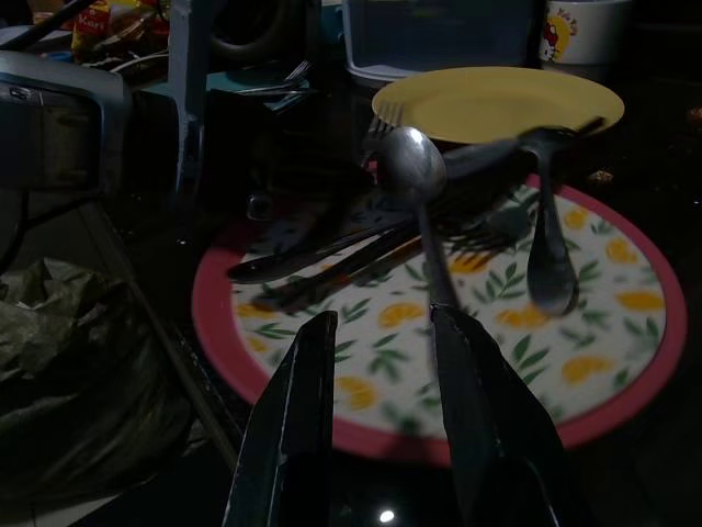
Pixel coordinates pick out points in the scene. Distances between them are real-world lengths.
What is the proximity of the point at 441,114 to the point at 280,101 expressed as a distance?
17.1 centimetres

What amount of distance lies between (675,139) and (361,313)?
31.2 cm

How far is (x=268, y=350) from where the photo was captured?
0.186 meters

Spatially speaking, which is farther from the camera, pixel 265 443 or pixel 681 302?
pixel 681 302

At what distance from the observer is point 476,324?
0.096 metres

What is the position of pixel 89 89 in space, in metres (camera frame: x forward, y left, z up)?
(0.190, 0.113, 0.070)

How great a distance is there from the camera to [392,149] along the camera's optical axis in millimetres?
259

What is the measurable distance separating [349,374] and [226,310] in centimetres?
6.9

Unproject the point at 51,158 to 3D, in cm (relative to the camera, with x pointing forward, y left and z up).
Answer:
(18.6, 12.8, 4.0)

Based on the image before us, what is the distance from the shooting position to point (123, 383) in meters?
0.952

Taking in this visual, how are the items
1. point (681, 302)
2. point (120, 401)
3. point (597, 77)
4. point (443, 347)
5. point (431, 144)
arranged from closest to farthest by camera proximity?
point (443, 347)
point (681, 302)
point (431, 144)
point (597, 77)
point (120, 401)

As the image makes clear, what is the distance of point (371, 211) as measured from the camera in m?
0.252

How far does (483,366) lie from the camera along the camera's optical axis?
81 mm

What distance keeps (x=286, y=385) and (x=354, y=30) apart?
529 millimetres

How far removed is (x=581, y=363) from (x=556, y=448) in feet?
0.368

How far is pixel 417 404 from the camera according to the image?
15.7 cm

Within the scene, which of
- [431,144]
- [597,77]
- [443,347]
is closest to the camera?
[443,347]

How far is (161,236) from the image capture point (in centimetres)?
27.3

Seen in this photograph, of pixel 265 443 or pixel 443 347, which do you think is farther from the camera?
pixel 443 347

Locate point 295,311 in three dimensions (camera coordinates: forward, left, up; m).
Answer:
(0.205, 0.026, -0.027)

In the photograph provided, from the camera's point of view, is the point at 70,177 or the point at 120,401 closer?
the point at 70,177

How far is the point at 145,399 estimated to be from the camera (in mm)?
979
